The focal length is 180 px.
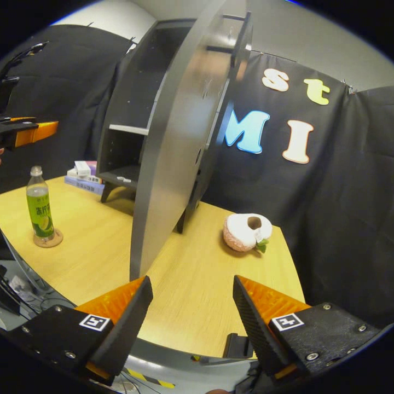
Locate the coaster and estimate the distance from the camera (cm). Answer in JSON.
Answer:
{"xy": [48, 239], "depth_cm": 30.8}

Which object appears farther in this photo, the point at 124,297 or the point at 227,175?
the point at 227,175

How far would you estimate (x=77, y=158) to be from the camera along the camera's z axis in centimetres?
90.9

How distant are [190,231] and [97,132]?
0.918 meters

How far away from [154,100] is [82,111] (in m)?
0.567

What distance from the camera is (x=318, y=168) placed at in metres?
0.790

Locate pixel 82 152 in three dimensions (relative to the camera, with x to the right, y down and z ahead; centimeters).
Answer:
(-74.0, -33.6, 93.1)

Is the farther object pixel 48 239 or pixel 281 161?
pixel 281 161

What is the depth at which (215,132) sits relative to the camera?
1.459 feet

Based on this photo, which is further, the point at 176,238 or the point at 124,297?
the point at 176,238

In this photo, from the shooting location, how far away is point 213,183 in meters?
0.952

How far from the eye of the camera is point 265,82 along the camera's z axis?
76.9cm

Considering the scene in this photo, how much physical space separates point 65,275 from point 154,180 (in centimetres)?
33.8

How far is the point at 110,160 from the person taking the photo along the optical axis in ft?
1.807

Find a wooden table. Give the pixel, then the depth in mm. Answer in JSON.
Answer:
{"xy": [192, 273], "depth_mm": 391}

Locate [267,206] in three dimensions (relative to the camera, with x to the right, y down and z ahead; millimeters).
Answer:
(390, 55, 913)

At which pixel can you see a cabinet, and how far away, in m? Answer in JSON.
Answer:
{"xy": [132, 137], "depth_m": 0.614}

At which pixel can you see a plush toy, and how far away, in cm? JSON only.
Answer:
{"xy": [246, 231], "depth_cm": 50.3}

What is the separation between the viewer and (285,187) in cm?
86.4

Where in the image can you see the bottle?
(39, 204)

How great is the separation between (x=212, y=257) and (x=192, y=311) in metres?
0.206

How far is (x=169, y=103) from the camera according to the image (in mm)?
116
